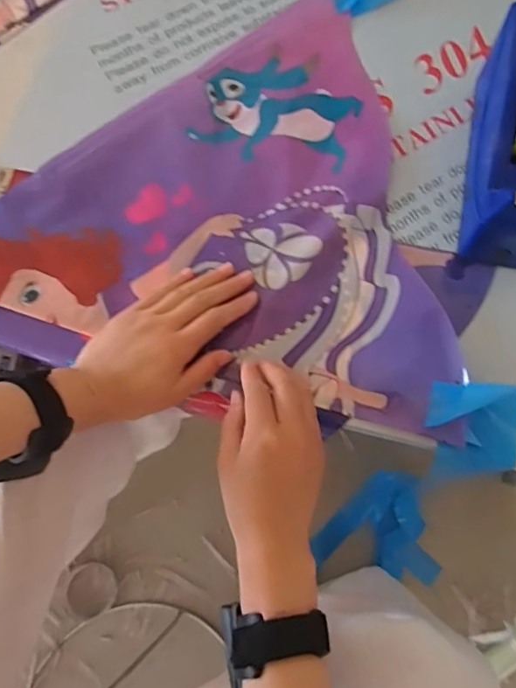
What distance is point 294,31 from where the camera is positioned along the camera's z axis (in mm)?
523

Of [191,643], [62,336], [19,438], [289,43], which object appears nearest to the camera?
[19,438]

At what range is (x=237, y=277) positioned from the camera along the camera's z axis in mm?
452

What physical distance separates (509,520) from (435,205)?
592 millimetres

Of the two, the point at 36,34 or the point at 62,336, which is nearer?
the point at 62,336

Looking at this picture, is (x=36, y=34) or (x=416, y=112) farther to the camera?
(x=36, y=34)

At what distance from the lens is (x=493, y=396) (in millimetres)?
377

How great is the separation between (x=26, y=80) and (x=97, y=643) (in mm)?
784

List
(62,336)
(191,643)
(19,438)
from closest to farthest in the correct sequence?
1. (19,438)
2. (62,336)
3. (191,643)

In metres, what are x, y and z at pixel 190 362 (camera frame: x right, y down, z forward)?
(-0.053, 0.015, 0.425)

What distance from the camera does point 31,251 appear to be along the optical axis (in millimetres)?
489

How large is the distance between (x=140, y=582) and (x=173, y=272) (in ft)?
1.970

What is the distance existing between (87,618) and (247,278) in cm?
65.8

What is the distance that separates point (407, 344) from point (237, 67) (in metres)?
0.337

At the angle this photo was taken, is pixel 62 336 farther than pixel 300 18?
No

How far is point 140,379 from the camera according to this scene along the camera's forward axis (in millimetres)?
413

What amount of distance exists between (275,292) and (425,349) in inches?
5.57

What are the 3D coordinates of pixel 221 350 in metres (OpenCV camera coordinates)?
(-0.029, 0.006, 0.435)

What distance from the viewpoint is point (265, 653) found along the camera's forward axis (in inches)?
12.04

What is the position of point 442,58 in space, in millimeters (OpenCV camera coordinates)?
(194, -301, 503)

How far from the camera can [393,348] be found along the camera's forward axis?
0.424 meters

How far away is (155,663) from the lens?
770 millimetres

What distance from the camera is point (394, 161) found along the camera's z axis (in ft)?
1.569
